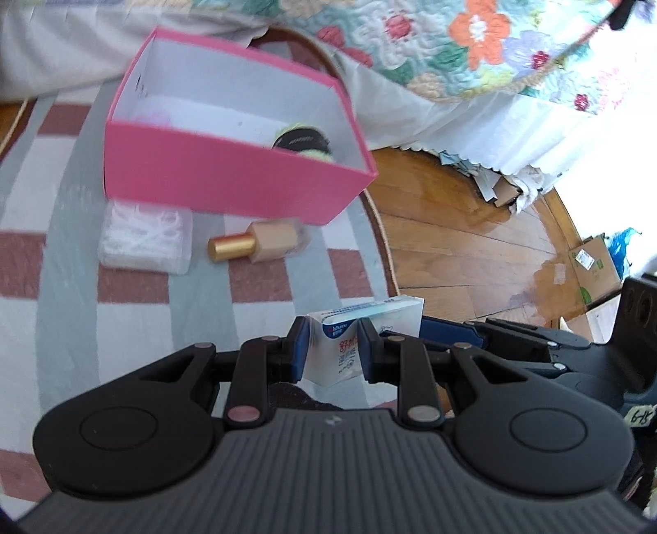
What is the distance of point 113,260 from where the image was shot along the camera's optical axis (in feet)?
0.73

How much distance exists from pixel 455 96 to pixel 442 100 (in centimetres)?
2.7

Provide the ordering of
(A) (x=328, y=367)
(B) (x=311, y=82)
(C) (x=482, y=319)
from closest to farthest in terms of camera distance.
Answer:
(A) (x=328, y=367) → (B) (x=311, y=82) → (C) (x=482, y=319)

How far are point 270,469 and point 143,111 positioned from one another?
43.9 centimetres

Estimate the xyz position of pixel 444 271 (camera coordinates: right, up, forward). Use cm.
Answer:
(20.9, -3.3, 54.2)

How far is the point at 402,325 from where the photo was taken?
7.00 inches

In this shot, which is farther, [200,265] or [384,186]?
[384,186]

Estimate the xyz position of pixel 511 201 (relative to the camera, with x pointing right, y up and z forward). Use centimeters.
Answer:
(68.2, 19.5, 100.8)

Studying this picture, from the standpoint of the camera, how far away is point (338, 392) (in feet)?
1.00

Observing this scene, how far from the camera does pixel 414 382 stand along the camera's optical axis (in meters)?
0.07

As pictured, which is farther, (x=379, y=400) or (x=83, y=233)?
(x=379, y=400)

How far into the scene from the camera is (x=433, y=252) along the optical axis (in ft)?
1.81

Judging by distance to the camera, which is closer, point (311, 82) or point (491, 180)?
point (311, 82)

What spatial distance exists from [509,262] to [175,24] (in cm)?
95.5

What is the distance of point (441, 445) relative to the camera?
0.05 meters

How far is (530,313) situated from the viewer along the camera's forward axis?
0.72 metres

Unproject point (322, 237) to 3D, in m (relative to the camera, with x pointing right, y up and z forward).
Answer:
(-0.012, 0.021, 0.401)

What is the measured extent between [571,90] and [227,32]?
2.357 ft

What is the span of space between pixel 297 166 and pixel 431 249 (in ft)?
1.15

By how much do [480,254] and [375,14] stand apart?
1.853ft

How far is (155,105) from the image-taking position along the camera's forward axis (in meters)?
0.34

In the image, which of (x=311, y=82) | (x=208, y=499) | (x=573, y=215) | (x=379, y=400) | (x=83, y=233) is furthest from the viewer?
(x=573, y=215)

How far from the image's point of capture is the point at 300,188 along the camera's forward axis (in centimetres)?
32.4
